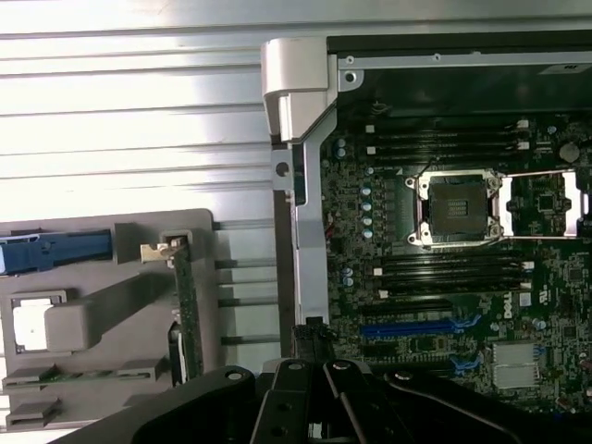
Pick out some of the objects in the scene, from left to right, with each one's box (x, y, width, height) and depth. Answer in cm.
- blue plastic tool: [0, 230, 112, 46]; 23.4 cm
- silver CPU chip: [13, 298, 40, 54]; 34.5 cm
- open computer chassis: [263, 31, 329, 383]; 35.4 cm
- green computer motherboard: [321, 110, 271, 303]; 35.8 cm

